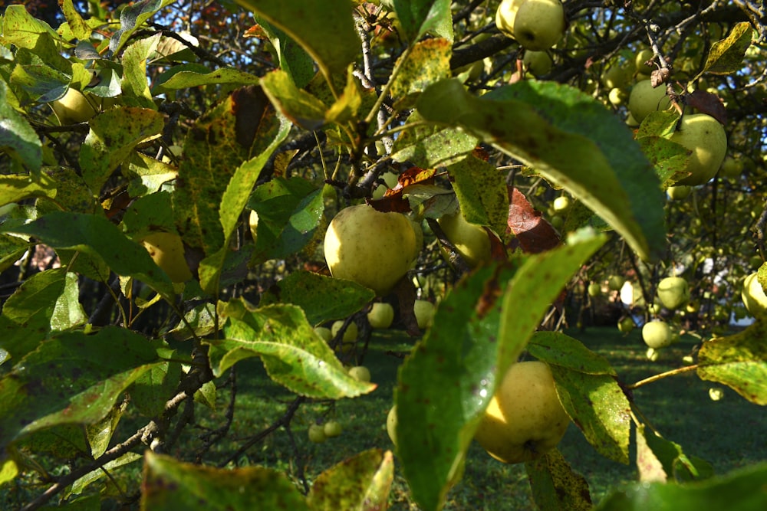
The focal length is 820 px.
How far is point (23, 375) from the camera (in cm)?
34.0
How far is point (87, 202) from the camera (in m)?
0.450
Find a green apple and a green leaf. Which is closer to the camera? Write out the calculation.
Green apple: pixel (523, 415), depth ≈ 43.0 cm
Green leaf: pixel (564, 149), depth ≈ 28.8 cm
Comparison: 28.8 < 43.0
Answer: green leaf
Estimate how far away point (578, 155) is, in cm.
28.6
